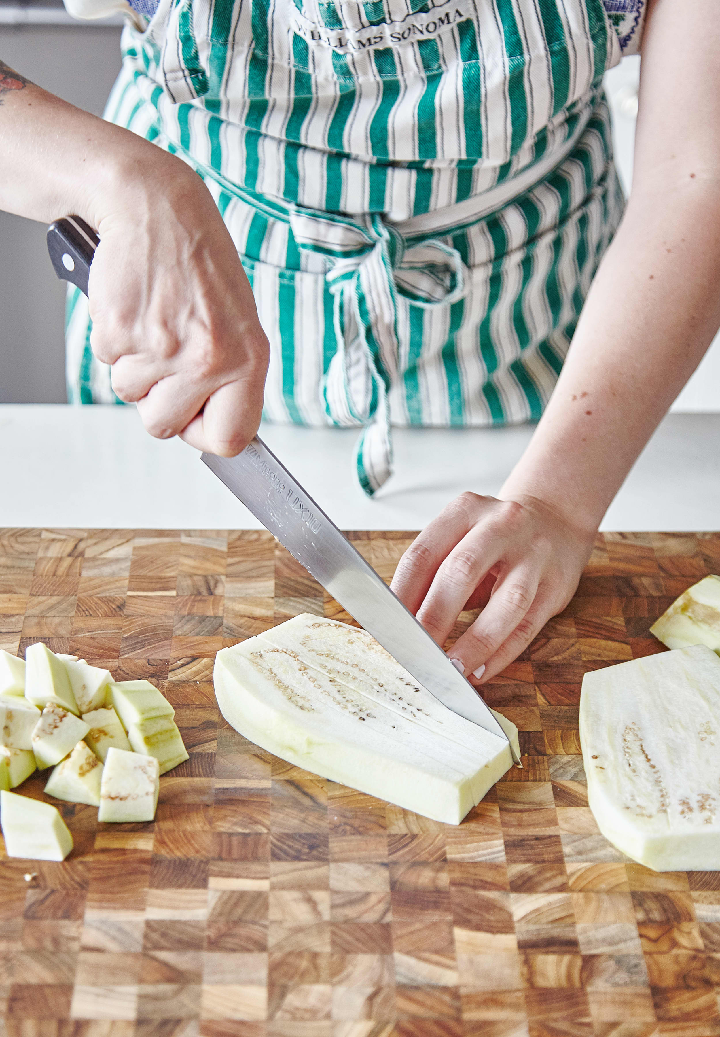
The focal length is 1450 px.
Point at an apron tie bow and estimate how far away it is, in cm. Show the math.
Position in the image: (373, 319)
Edges: (365, 492), (378, 216)
Apparent span = sqrt((378 - 365)**2 + (492 - 216)**2) = 276 px
Physical span ~ 15.3 cm
Depth = focal length * physical span / apparent span = 1450 * 15.3 / 276 = 80.4 cm
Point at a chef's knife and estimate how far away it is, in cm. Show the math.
Position in the image: (309, 532)
Edges: (48, 233), (517, 760)
Apparent span = sqrt((517 - 48)**2 + (760 - 233)**2) = 705 px
Physical span ~ 32.4 cm
Depth = focal length * physical span / apparent span = 1450 * 32.4 / 705 = 66.6 cm
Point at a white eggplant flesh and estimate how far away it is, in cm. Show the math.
Position in the image: (356, 719)
Edges: (221, 650), (491, 785)
Apparent span = sqrt((491 - 221)**2 + (785 - 650)**2) = 302 px
Physical span ~ 13.7 cm
Depth = focal length * physical span / apparent span = 1450 * 13.7 / 302 = 65.8 cm
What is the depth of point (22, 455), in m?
0.841
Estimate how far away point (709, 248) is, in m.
0.742
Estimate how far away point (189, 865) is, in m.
0.601
